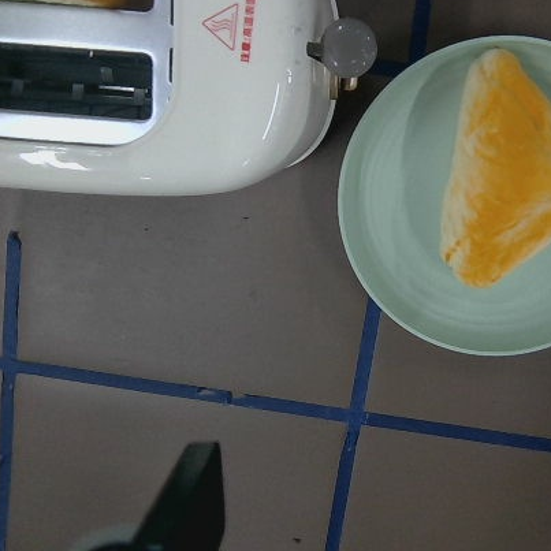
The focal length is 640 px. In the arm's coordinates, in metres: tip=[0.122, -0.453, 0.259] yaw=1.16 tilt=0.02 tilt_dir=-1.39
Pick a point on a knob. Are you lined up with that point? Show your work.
Knob: at (349, 43)
Where the gripper would land: (391, 263)
Error right in the picture ≈ -0.018 m
Error up in the picture ≈ 0.118 m
Picture right, in the arm's axes = (cos(yaw), sin(yaw)) = (cos(1.16), sin(1.16)) = (0.399, 0.917)
Picture up, in the arm's axes = (-sin(yaw), cos(yaw)) = (-0.917, 0.399)
Move = error right * picture right + error up * picture up = -0.018 * (0.399, 0.917) + 0.118 * (-0.917, 0.399) = (-0.115, 0.031) m
Target = tip + move = (0.122, -0.453) + (-0.115, 0.031) = (0.007, -0.422) m
Length of the move = sqrt((-0.115)^2 + 0.031^2) = 0.119 m
Lined up (within 0.02 m)? 0.119 >= 0.02, so no
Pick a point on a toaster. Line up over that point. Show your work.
Toaster: at (101, 45)
Where the gripper would land: (391, 263)
Error right in the picture ≈ -0.115 m
Error up in the picture ≈ 0.118 m
Picture right, in the arm's axes = (cos(yaw), sin(yaw)) = (cos(1.16), sin(1.16)) = (0.399, 0.917)
Picture up, in the arm's axes = (-sin(yaw), cos(yaw)) = (-0.917, 0.399)
Move = error right * picture right + error up * picture up = -0.115 * (0.399, 0.917) + 0.118 * (-0.917, 0.399) = (-0.154, -0.058) m
Target = tip + move = (0.122, -0.453) + (-0.154, -0.058) = (-0.032, -0.511) m
Length of the move = sqrt((-0.154)^2 + (-0.058)^2) = 0.165 m
Already lined up (within 0.02 m)? 0.165 >= 0.02, so no
